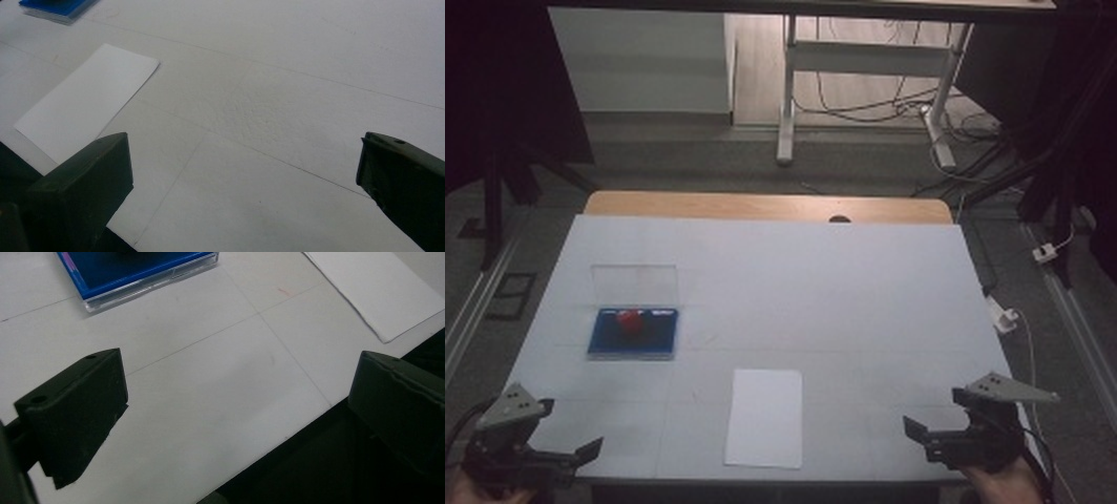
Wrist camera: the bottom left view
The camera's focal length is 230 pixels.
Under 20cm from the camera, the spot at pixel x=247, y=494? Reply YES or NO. YES
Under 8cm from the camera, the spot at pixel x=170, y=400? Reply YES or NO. NO
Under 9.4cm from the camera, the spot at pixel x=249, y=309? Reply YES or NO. NO
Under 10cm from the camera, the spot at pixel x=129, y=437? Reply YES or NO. NO
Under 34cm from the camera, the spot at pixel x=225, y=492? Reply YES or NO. YES
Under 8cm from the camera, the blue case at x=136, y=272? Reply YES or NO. NO
